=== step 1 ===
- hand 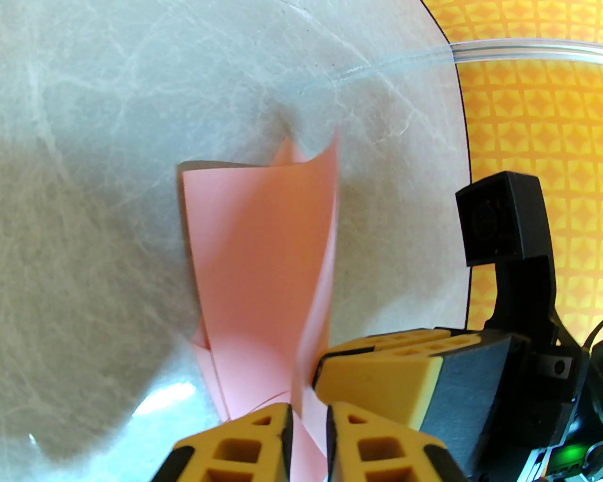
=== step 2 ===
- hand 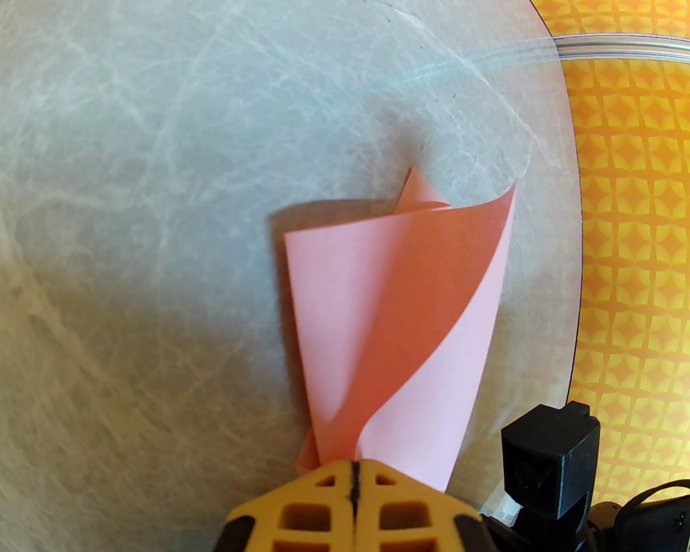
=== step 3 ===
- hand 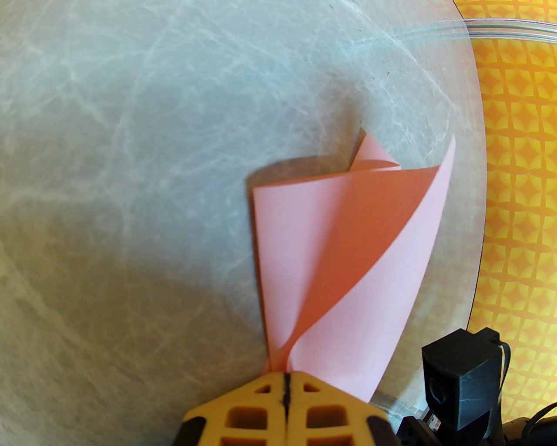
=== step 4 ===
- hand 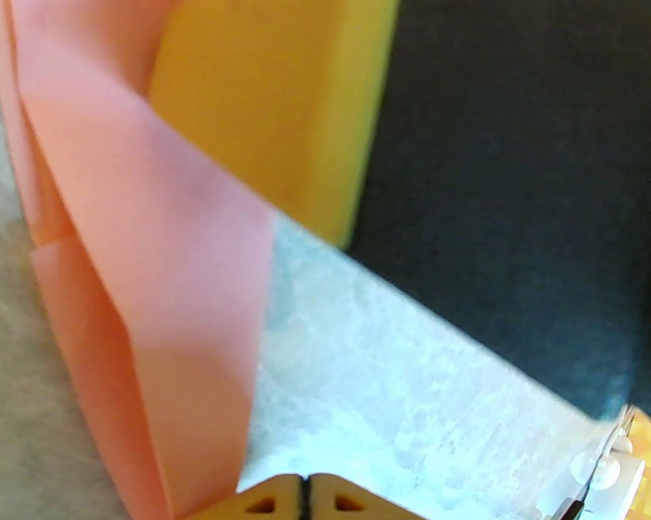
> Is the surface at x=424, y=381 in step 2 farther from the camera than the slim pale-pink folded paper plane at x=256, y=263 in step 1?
No
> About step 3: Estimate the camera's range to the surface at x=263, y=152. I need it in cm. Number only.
7.6
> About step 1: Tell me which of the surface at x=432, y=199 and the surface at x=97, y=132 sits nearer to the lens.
surface at x=97, y=132
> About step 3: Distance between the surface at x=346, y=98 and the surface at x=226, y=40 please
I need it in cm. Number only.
5.3
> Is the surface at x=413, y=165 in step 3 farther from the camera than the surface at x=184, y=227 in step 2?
Yes
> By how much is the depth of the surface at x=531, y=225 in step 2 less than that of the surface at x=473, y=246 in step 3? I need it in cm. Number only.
12.6
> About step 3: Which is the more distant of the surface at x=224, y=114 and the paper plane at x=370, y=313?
paper plane at x=370, y=313
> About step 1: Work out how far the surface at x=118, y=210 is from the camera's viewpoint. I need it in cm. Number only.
8.4
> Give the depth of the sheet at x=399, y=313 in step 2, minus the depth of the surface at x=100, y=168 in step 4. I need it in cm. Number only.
2.7
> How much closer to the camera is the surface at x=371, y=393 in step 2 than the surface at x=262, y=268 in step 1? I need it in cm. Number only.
4.1
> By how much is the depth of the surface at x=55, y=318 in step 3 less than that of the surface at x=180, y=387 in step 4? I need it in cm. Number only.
3.8
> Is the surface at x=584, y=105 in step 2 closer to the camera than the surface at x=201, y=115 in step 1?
No
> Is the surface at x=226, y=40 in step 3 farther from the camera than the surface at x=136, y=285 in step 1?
No
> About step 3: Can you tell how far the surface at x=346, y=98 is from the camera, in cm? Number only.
9.7
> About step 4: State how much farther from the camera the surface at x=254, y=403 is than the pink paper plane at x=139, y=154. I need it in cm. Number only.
2.7
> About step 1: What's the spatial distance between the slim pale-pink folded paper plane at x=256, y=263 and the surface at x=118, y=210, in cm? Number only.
6.1
